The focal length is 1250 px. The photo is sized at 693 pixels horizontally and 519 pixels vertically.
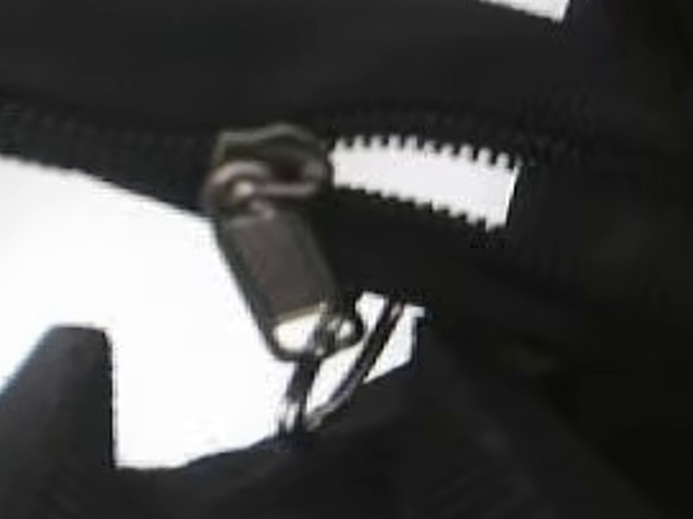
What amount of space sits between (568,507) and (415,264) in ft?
0.115

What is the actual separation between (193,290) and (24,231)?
0.187 ft

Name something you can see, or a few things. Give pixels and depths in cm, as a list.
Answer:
- zipper [280,264]: 11.4 cm

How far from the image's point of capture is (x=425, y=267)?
11.7cm

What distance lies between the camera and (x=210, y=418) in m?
0.335

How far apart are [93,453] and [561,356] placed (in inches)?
1.71

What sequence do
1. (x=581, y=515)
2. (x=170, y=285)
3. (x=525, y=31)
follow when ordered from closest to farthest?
1. (x=581, y=515)
2. (x=525, y=31)
3. (x=170, y=285)

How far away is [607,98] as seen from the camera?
11.4 cm

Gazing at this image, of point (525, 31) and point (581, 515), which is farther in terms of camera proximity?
point (525, 31)

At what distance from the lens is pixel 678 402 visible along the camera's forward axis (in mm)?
116

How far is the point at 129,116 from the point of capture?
4.24 inches

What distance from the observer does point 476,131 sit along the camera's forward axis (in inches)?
4.48

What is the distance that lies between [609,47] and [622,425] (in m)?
0.035

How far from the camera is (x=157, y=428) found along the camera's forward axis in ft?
1.125

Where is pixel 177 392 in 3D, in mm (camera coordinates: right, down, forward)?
(-45, 36, 338)

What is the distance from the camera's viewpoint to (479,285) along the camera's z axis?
11.7 cm

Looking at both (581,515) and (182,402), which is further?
(182,402)

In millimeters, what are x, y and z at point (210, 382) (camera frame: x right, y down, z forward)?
(-36, 32, 333)
